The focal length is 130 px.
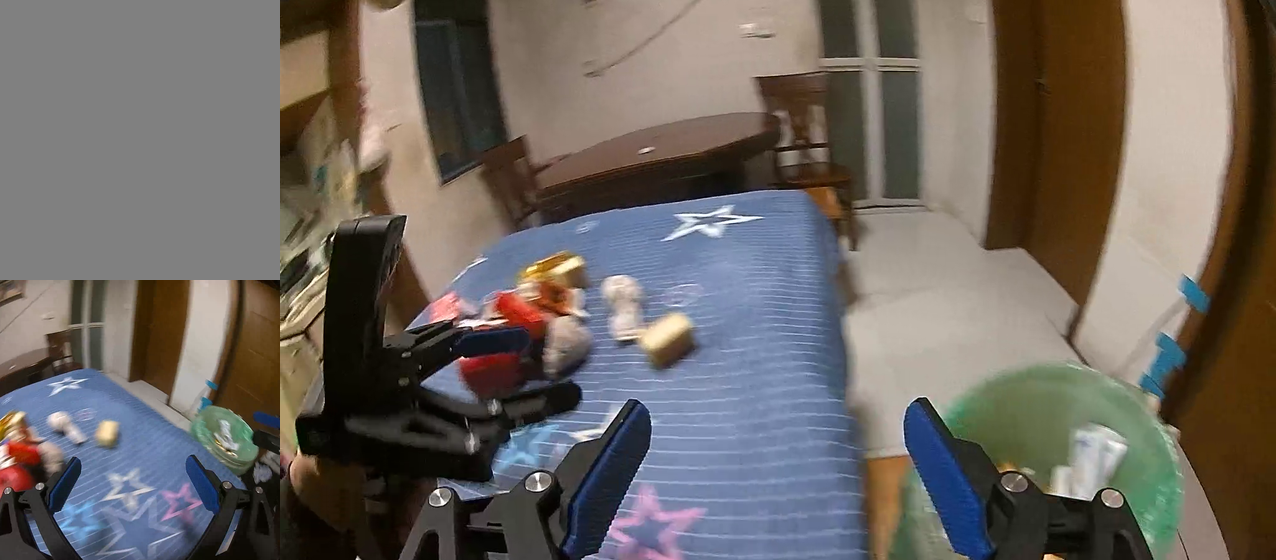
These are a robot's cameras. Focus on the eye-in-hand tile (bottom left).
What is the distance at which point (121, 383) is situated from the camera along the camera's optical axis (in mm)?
2053

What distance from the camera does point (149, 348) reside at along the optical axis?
5.948 feet

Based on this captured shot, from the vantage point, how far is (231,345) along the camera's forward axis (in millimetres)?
833

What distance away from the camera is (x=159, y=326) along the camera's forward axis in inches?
58.70

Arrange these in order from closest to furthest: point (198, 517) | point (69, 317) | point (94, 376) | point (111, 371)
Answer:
point (198, 517) → point (94, 376) → point (69, 317) → point (111, 371)

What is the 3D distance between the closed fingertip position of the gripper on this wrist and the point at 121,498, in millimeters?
75

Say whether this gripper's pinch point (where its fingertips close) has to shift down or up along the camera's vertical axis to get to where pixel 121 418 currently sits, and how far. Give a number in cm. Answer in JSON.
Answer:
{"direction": "up", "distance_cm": 4.0}

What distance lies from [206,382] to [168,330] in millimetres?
901

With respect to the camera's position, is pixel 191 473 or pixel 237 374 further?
pixel 237 374

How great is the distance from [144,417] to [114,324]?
2.255 meters

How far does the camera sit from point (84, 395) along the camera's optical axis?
0.354 meters

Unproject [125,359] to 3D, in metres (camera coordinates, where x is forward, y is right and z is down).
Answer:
(1.966, -0.226, -0.980)

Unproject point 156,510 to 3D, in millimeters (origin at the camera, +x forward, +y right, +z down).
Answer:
(145, 23, 120)

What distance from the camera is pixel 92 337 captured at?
1797mm

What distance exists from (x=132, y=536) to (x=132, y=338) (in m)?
2.052

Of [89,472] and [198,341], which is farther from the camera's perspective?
[198,341]

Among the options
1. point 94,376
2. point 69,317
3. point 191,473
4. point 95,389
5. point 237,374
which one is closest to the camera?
point 191,473

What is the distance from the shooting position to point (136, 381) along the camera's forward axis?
2.158m

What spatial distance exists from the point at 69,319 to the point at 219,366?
2040 mm

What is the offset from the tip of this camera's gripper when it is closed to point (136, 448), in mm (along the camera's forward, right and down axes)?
(95, -1, 12)

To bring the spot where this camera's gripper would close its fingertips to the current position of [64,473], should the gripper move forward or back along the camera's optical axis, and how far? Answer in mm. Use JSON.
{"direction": "back", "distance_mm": 57}

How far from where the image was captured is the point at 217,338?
876 millimetres

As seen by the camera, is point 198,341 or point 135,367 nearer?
point 198,341

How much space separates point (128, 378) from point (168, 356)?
0.744m

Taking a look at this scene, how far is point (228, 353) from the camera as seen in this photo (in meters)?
0.871

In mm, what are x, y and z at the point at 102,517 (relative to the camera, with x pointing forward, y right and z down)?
(129, -46, 124)

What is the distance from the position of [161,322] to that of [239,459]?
1.862 metres
